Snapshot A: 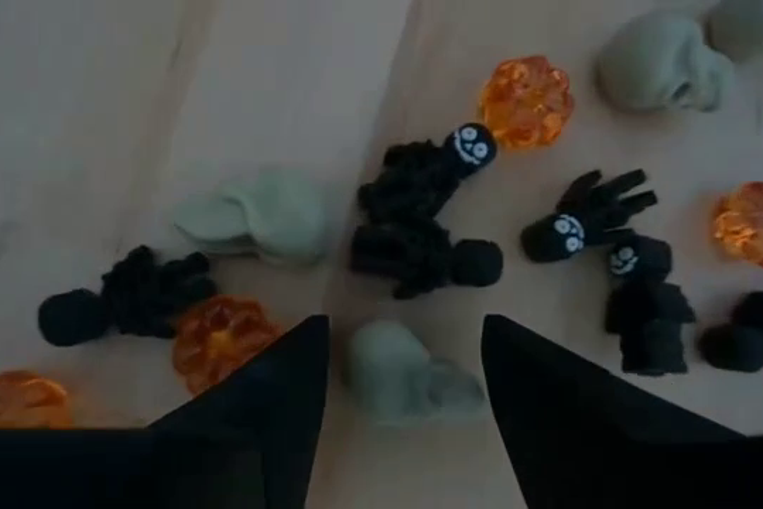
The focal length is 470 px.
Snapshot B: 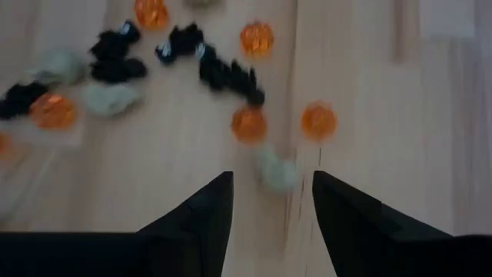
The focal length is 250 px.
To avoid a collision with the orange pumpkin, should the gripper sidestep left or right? right
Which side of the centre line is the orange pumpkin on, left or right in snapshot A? left
